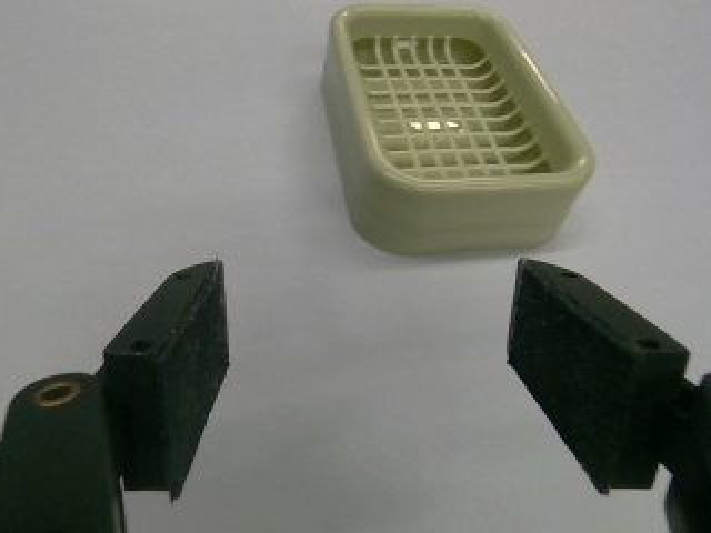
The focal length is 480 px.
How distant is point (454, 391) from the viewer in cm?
15.4

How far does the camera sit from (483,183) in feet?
0.537

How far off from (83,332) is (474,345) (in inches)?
5.06

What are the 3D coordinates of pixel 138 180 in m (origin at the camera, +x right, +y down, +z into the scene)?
(-0.088, -0.035, 0.189)

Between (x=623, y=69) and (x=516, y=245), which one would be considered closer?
(x=516, y=245)

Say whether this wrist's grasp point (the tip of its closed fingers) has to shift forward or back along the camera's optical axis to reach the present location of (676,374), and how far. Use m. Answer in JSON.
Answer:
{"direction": "back", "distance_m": 0.043}

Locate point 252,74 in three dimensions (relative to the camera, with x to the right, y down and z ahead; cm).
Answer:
(-5.2, -9.6, 23.8)

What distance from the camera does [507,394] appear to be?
15.6 cm

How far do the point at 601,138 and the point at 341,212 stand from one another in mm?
137

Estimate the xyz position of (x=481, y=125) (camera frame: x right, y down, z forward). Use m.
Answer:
(0.053, -0.060, 0.209)

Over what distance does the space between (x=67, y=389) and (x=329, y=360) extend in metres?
0.097

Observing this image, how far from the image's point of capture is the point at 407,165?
193mm

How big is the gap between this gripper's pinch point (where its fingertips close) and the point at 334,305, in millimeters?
54

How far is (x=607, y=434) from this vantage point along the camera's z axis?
76 mm

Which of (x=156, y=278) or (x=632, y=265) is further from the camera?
(x=632, y=265)

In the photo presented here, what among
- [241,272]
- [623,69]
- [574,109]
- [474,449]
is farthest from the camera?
[623,69]

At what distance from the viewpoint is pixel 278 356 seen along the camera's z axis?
15.4 cm

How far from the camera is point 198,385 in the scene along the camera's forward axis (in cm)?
8.1

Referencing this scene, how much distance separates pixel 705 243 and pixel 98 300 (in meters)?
0.234

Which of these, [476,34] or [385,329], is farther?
[476,34]

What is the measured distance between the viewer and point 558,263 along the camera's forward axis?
19.0cm

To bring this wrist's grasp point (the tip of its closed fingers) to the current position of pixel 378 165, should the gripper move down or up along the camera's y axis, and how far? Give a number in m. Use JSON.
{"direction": "up", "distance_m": 0.042}

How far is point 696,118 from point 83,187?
11.53 inches

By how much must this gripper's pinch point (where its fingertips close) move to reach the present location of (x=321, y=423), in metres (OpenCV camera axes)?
(-0.012, 0.039, 0.029)

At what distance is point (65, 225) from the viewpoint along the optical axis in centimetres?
17.2

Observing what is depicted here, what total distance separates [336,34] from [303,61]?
0.045 meters

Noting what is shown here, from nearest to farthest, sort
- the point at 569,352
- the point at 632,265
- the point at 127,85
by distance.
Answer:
the point at 569,352 < the point at 632,265 < the point at 127,85
